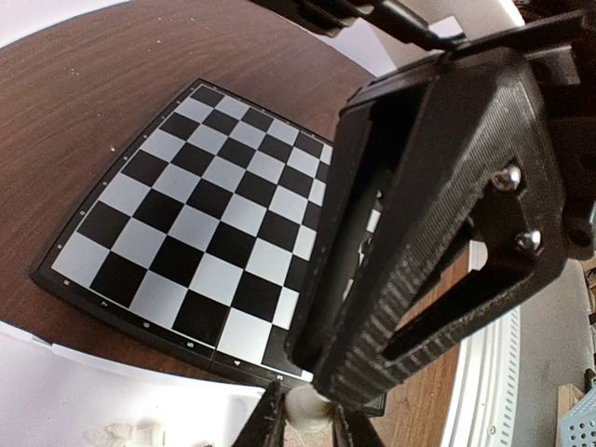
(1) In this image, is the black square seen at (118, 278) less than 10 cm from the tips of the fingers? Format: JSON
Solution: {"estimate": false}
